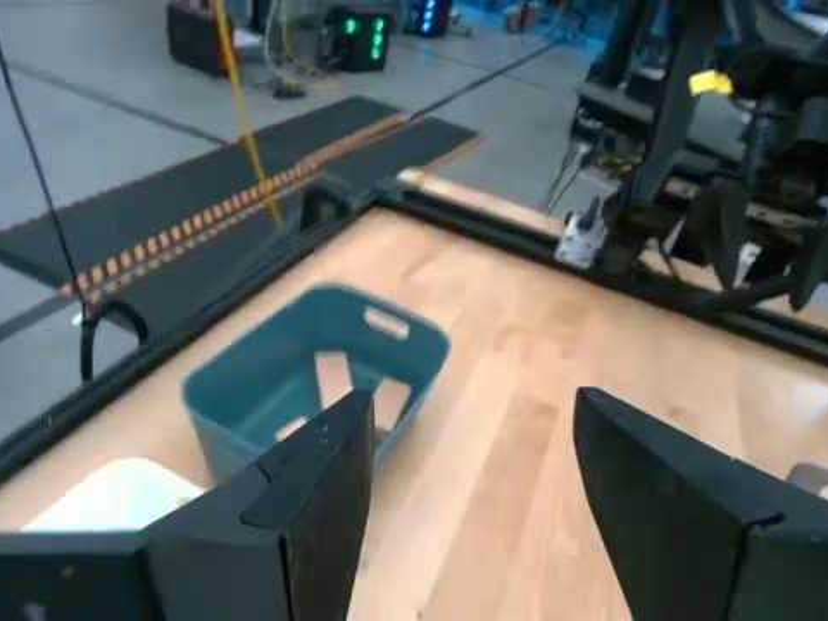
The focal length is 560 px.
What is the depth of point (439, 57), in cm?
506.9
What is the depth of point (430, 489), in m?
0.464
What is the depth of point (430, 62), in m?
4.976
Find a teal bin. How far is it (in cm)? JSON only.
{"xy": [249, 394], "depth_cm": 47.6}
